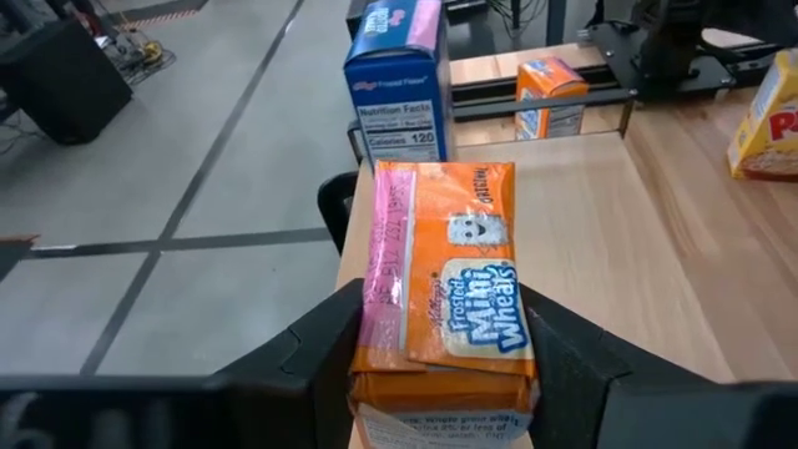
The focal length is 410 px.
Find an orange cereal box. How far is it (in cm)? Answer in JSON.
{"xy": [444, 382], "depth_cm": 8.0}
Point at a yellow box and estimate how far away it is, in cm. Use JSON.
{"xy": [763, 149], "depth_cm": 39.6}
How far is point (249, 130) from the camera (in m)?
2.381
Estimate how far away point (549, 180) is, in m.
0.277
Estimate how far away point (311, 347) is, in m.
0.068
